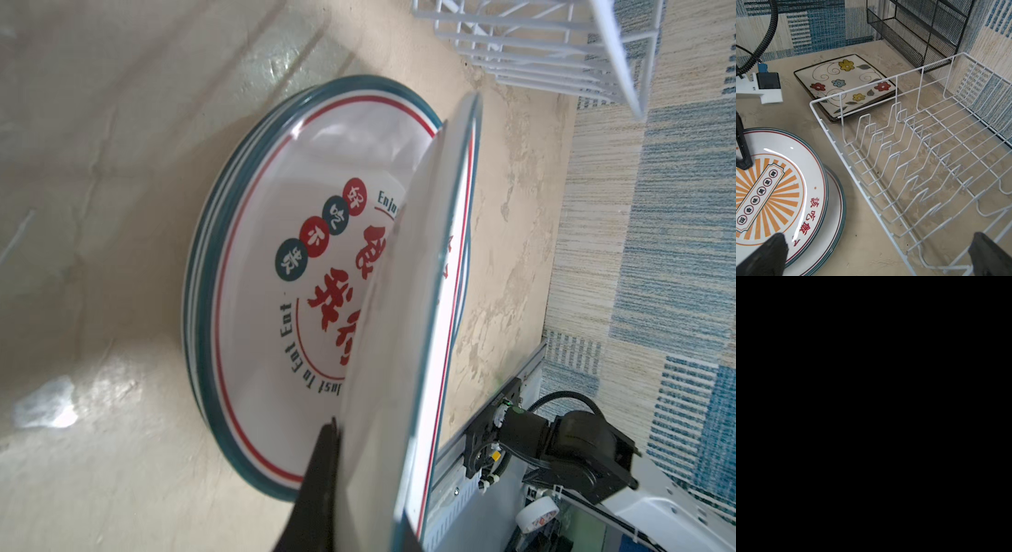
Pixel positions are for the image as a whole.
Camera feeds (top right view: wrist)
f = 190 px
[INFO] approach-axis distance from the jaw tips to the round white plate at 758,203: 159 millimetres
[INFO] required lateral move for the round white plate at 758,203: left
